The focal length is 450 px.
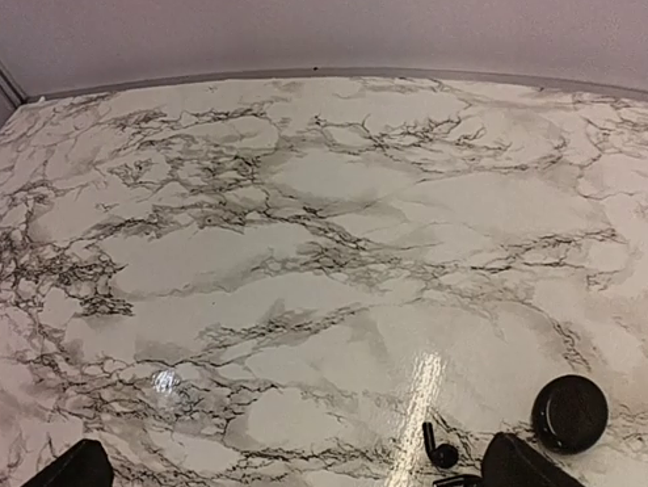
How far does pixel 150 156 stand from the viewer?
48.4 centimetres

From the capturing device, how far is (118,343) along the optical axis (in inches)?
13.75

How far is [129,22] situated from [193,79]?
13.0 centimetres

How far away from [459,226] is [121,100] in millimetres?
505

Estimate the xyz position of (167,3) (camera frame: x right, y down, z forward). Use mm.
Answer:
(-196, -308, 497)

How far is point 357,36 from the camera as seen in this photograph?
0.473 meters

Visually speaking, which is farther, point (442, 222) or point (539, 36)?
point (539, 36)

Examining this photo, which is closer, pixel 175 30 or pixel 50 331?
pixel 50 331

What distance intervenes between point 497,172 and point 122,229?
1.182 ft

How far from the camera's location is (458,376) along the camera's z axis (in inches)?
10.91

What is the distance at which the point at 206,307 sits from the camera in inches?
13.79

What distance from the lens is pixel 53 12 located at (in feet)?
1.787

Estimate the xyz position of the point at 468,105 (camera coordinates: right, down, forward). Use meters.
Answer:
(0.144, -0.134, 0.416)

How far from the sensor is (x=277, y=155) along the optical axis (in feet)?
1.425

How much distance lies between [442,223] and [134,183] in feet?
1.075

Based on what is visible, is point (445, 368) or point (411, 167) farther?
point (411, 167)

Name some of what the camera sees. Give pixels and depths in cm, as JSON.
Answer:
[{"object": "earbuds", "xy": [440, 452], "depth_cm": 24.7}, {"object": "black round puck", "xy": [569, 412], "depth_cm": 22.9}]

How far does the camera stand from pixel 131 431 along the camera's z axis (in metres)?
0.301
